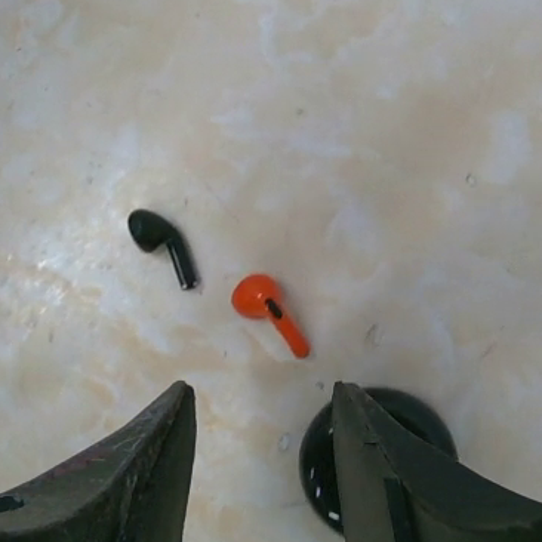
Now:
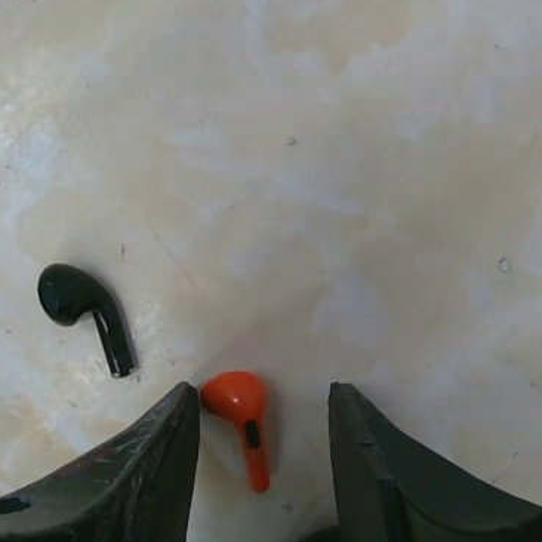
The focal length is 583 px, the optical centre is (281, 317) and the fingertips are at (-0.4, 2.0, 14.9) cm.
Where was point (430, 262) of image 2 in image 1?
[411, 184]
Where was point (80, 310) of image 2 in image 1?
[158, 241]
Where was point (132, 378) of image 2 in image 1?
[196, 291]
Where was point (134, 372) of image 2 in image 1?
[197, 286]
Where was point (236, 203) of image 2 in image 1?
[262, 158]
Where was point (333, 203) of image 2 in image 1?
[333, 150]
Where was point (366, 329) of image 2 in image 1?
[367, 240]
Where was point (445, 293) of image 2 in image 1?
[426, 206]
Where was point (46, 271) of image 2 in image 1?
[131, 215]
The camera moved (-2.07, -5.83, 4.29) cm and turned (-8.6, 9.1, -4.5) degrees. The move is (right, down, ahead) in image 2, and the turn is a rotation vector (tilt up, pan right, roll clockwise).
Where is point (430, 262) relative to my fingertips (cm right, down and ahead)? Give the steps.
In image 1: (411, 184)
Lens distortion: small
Without the rotation = (411, 184) rotated by (8.6, -9.1, 4.5) degrees = (334, 100)
Parallax in y = 100 − 262 = -162 px
Pixels from centre = 100 − 317 = -217 px
Depth = (focal length × move down − pixels from centre × move ahead) / parallax = (583 × (-5.83) − (-217) × 4.29) / (-162) = (-3398.89 − (-930.93)) / (-162) = -2467.96 / (-162) = 15.2 cm
Right of the camera = (x − centre x) × depth / focal length = (430 − 281) × 15.2 / 583 = 3.9 cm
Down from the camera = (y − centre y) × depth / focal length = (262 − 317) × 15.2 / 583 = -1.4 cm
Offset = (right, down, depth) − fingertips = (3.9, -1.4, 15.2) − (-0.4, 2.0, 14.9) = (4.3, -3.4, 0.3) cm
Between the fingers? no
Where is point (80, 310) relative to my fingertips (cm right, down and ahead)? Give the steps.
In image 1: (158, 241)
Lens distortion: small
Without the rotation = (158, 241) rotated by (8.6, -9.1, 4.5) degrees = (62, 129)
Parallax in y = 129 − 310 = -181 px
Pixels from centre = 129 − 317 = -188 px
Depth = (focal length × move down − pixels from centre × move ahead) / parallax = (583 × (-5.83) − (-188) × 4.29) / (-181) = (-3398.89 − (-806.52)) / (-181) = -2592.37 / (-181) = 14.3 cm
Right of the camera = (x − centre x) × depth / focal length = (80 − 281) × 14.3 / 583 = -4.9 cm
Down from the camera = (y − centre y) × depth / focal length = (310 − 317) × 14.3 / 583 = -0.2 cm
Offset = (right, down, depth) − fingertips = (-4.9, -0.2, 14.3) − (-0.4, 2.0, 14.9) = (-4.5, -2.2, -0.6) cm
Between the fingers? maybe
